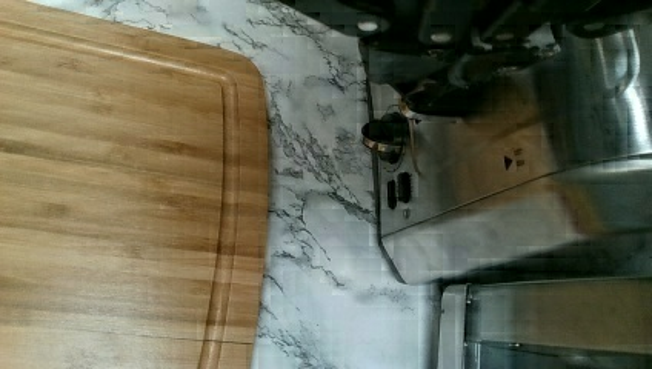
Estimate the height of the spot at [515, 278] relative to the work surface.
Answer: Around 89 millimeters.
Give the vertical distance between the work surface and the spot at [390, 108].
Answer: Around 52 millimeters.
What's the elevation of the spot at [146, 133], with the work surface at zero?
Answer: Around 19 millimeters.
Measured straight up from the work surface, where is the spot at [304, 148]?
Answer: Around 0 millimeters.
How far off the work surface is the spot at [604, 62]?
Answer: Around 176 millimeters.
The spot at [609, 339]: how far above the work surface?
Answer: Around 134 millimeters.
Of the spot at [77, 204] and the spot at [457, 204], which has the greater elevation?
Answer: The spot at [457, 204].
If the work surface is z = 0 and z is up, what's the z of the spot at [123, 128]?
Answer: Around 19 millimeters.
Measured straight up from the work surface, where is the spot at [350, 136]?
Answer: Around 0 millimeters.
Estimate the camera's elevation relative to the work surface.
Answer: Around 281 millimeters.
